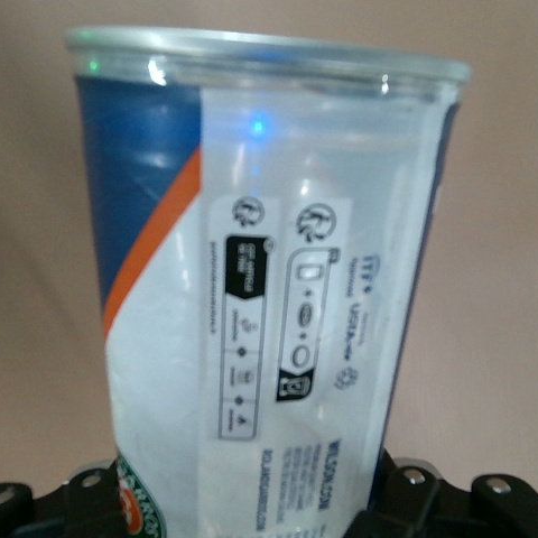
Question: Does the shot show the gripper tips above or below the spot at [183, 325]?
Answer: Below

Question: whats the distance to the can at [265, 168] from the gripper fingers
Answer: About 11.7 cm

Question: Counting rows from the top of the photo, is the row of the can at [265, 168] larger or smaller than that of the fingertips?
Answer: Smaller

